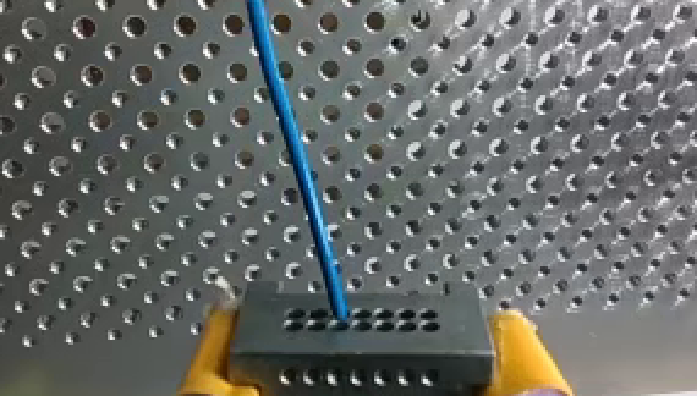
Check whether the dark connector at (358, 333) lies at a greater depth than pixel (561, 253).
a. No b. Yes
a
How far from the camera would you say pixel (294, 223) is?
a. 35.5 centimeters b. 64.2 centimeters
a
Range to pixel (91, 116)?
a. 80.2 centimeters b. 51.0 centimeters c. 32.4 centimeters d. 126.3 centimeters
c
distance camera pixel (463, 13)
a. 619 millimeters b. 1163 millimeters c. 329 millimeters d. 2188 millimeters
c
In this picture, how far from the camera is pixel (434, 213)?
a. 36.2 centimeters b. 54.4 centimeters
a
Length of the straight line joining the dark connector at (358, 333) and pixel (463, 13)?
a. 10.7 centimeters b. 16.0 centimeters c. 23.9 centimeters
c
